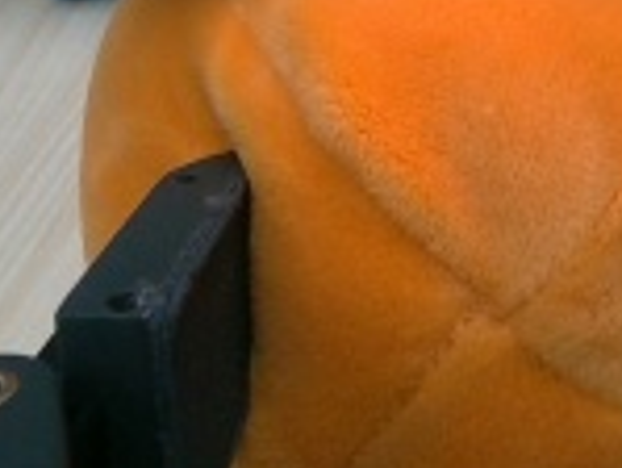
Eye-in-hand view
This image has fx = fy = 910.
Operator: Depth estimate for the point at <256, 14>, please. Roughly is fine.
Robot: It's about 8 cm away.
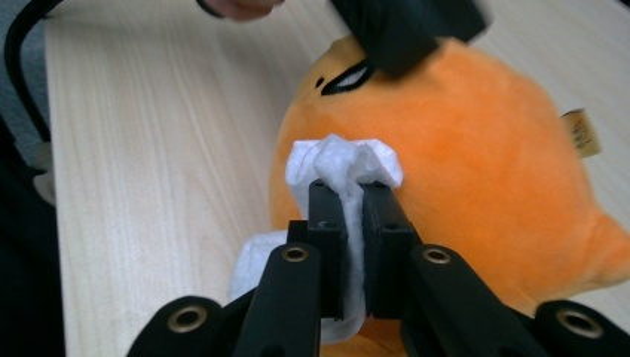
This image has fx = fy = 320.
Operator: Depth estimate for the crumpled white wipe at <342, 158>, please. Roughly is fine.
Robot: It's about 9 cm away.
